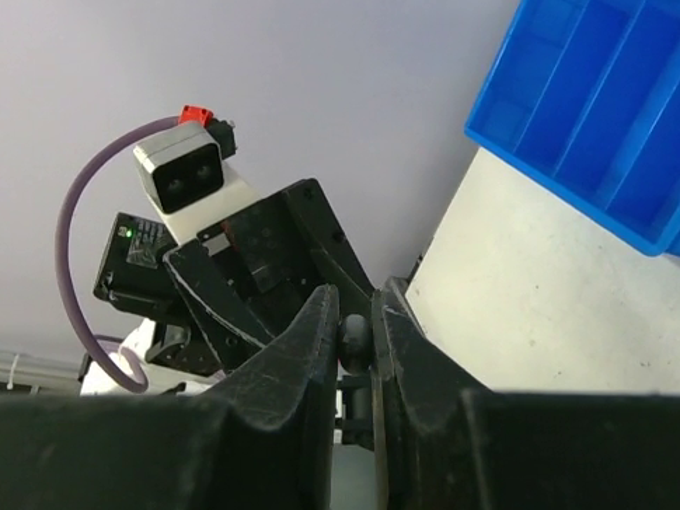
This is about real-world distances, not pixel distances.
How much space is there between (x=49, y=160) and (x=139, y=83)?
0.166m

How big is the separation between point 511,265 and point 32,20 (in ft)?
2.143

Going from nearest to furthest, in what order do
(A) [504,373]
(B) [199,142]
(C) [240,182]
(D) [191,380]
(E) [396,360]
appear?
1. (E) [396,360]
2. (B) [199,142]
3. (C) [240,182]
4. (D) [191,380]
5. (A) [504,373]

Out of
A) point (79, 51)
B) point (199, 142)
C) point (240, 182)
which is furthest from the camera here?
point (79, 51)

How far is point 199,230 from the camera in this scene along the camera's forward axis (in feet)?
1.055

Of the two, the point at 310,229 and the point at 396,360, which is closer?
the point at 396,360

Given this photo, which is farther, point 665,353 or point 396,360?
point 665,353

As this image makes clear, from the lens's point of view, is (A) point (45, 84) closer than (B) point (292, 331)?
No

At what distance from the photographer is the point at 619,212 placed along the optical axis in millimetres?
469

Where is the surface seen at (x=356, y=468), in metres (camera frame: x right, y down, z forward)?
(0.028, 0.347, 0.910)

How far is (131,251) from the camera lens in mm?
373

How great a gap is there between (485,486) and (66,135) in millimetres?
823

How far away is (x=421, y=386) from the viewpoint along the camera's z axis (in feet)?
0.264

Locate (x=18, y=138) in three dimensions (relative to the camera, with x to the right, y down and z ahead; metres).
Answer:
(-0.423, -0.155, 0.736)

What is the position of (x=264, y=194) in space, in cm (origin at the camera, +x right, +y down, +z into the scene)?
(-11.3, -9.2, 83.4)

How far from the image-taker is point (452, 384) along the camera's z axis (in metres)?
0.081

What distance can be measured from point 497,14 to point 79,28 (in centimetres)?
55.3

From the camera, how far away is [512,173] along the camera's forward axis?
0.711m

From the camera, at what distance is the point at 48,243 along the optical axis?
81.7cm

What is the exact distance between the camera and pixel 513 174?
0.707 meters

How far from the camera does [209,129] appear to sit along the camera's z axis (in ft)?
1.038

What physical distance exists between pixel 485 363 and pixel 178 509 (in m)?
0.682

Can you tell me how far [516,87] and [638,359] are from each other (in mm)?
350
